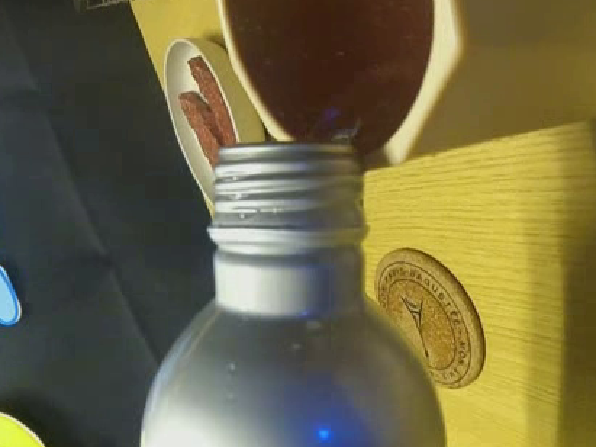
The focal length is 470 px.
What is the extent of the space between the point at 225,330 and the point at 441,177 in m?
0.19

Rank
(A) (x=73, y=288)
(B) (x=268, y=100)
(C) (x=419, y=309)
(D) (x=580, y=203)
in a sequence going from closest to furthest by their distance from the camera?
(B) (x=268, y=100) → (D) (x=580, y=203) → (C) (x=419, y=309) → (A) (x=73, y=288)

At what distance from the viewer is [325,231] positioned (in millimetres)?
81

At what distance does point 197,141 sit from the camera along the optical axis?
0.48 metres

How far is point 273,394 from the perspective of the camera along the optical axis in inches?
2.80

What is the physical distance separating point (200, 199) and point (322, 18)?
627 mm

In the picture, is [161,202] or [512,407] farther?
[161,202]

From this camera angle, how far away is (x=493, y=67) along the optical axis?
0.07 metres

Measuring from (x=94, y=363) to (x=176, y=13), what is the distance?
576 mm

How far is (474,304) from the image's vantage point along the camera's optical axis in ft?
0.80

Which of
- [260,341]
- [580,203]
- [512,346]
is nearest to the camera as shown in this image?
[260,341]

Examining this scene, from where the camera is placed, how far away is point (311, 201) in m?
0.08

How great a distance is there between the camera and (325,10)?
0.443ft

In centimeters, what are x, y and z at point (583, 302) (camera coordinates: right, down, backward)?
(12.7, 3.2, -18.2)

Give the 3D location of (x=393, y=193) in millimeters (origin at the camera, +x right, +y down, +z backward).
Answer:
(56, -22, -280)

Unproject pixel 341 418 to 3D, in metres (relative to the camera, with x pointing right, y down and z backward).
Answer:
(0.007, 0.036, -0.070)

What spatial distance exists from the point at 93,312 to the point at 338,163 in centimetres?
68.7

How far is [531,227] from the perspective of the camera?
198 millimetres

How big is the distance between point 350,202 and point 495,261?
6.57 inches

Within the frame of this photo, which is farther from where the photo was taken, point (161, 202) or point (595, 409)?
point (161, 202)

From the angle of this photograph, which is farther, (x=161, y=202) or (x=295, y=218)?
(x=161, y=202)

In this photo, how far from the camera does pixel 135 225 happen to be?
708 millimetres

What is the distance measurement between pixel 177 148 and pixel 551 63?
0.72 meters
